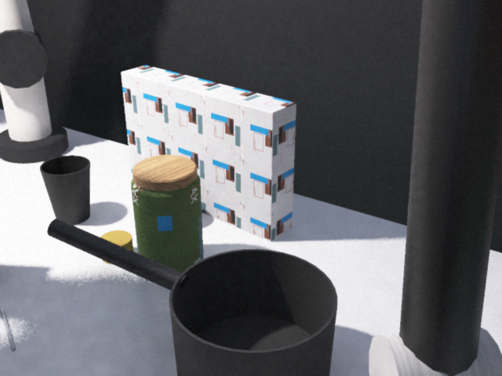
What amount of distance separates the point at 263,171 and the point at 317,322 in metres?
0.246

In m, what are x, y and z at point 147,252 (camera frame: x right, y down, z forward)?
(-0.135, 0.084, 0.770)

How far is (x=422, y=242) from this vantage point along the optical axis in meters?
0.420

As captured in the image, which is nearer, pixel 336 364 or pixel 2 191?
pixel 336 364

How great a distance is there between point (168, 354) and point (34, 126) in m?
0.632

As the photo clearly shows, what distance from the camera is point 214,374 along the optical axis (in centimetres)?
54.7

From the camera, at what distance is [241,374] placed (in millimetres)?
537

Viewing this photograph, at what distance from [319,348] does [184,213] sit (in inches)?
10.51

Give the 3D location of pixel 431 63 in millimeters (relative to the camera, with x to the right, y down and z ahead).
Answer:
(117, -81, 384)

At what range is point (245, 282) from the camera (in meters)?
0.690

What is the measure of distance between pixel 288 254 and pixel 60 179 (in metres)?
0.388

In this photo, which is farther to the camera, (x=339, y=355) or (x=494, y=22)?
(x=339, y=355)

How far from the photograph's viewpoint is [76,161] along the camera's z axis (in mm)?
925

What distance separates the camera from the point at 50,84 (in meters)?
1.605

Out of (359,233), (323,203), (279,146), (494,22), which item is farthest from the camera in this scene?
(323,203)

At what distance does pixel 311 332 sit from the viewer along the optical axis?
2.217ft

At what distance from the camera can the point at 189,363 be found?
566 millimetres
